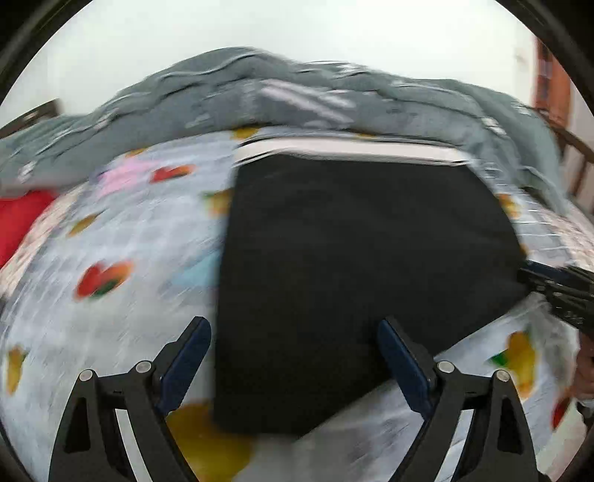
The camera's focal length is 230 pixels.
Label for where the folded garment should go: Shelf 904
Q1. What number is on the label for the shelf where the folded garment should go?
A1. Shelf 904

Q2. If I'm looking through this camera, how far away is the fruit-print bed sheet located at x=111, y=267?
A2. Around 0.182 m

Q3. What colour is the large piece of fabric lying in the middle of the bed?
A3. The fabric in the middle is black.

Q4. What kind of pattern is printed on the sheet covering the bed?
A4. The sheet has a print of colourful fruit on a pale background.

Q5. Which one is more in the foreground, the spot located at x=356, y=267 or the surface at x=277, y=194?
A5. The spot located at x=356, y=267

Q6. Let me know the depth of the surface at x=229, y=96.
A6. Around 0.373 m

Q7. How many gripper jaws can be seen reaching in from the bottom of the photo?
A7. Two gripper jaws reach in from the bottom.

